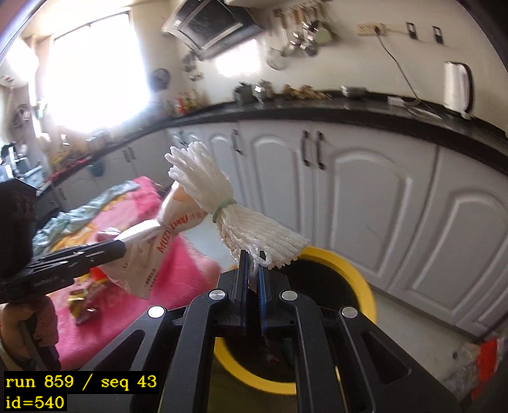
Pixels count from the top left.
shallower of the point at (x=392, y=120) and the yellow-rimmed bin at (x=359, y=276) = The yellow-rimmed bin at (x=359, y=276)
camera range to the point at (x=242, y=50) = 46.3 inches
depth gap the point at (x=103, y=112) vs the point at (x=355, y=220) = 36.9 inches
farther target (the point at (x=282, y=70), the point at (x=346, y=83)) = The point at (x=282, y=70)
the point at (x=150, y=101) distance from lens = 73.6 inches
